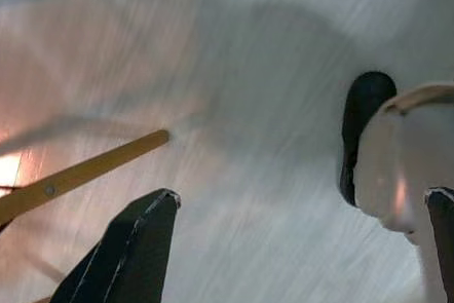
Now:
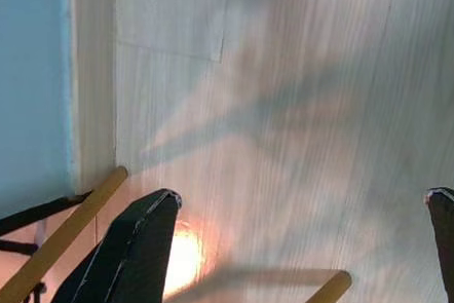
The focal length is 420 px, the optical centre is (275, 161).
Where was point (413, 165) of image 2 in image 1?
[232, 52]
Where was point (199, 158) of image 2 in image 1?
[49, 8]
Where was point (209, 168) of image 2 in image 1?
[57, 20]
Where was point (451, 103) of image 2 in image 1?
[268, 9]
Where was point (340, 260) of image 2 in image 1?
[163, 120]
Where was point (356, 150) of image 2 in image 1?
[192, 31]
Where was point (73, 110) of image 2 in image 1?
out of view
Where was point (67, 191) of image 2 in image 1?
out of view
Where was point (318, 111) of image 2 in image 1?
out of view
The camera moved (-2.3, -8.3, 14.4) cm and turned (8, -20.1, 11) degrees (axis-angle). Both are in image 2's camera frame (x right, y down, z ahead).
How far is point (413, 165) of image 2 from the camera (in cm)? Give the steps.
In image 1: (232, 52)
Lens distortion: small
With the camera's turn undone = (232, 52) rotated by (-8, 20.1, -11) degrees = (366, 107)
Shift in y = 107 - 165 = -58 px
Pixels from centre = 107 - 161 = -54 px
Depth = (focal length * move down - pixels from centre * move ahead) / shift = (420 * (-8.3) - (-54) * 14.4) / (-58) = (-3486 - (-777.6)) / (-58) = -2708.4 / (-58) = 46.7 cm
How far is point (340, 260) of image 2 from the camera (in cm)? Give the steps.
In image 1: (163, 120)
Lens distortion: small
With the camera's turn undone = (163, 120) rotated by (-8, 20.1, -11) degrees = (312, 187)
Shift in y = 187 - 260 = -73 px
Pixels from centre = 187 - 161 = 26 px
Depth = (focal length * move down - pixels from centre * move ahead) / shift = (420 * (-8.3) - 26 * 14.4) / (-73) = (-3486 - 374.4) / (-73) = -3860.4 / (-73) = 52.9 cm
